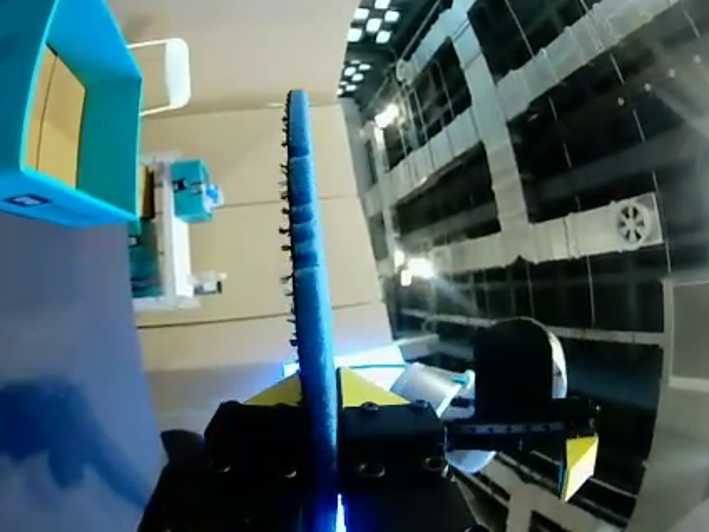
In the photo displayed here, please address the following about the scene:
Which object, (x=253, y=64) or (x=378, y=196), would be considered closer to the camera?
(x=253, y=64)

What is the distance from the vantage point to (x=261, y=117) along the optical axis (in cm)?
250.5

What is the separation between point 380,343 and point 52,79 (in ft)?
7.109

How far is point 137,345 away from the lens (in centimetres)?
79.9

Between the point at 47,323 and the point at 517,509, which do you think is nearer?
the point at 47,323

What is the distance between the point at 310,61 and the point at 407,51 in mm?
4158

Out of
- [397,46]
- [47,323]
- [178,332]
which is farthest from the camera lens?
[397,46]

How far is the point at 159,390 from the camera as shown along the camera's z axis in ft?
6.066

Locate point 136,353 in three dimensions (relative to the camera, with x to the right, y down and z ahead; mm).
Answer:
(-563, 245, 782)

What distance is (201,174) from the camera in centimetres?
164.7

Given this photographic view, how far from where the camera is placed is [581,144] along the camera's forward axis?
11.111 ft

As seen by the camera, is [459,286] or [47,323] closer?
[47,323]

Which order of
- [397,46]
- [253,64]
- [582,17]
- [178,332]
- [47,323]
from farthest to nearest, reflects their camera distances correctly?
[397,46]
[582,17]
[253,64]
[178,332]
[47,323]

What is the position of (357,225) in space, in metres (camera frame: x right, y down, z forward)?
(0.018, -0.288, 2.484)

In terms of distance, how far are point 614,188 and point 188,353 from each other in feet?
14.206

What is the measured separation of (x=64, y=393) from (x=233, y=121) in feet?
8.097

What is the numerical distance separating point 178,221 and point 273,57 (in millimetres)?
1470

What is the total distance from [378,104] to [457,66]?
2199 millimetres

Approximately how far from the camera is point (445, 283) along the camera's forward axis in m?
6.080

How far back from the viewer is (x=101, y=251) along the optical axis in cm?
62.8

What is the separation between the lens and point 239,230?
2246mm

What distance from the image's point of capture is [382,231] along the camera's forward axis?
6.935m

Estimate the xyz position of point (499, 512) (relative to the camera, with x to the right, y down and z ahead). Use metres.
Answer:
(2.510, 4.225, 4.563)
